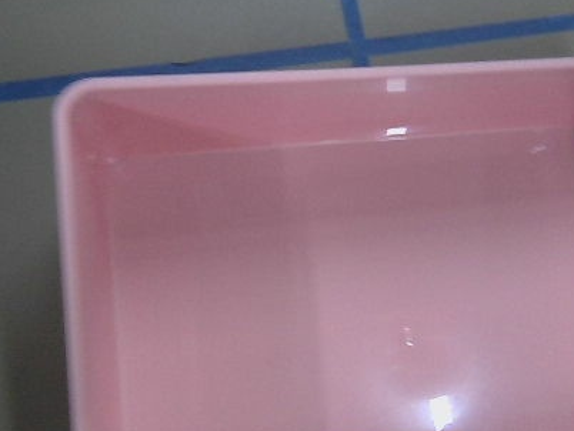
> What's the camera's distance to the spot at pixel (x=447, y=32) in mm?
343
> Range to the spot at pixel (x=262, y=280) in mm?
317
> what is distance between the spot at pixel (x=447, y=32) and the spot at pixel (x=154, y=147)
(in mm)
161
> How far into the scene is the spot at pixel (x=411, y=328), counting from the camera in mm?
325
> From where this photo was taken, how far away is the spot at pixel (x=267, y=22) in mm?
331
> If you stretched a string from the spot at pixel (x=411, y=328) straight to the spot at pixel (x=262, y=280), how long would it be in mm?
78
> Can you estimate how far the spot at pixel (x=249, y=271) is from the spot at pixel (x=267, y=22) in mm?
124
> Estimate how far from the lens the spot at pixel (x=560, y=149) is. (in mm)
344
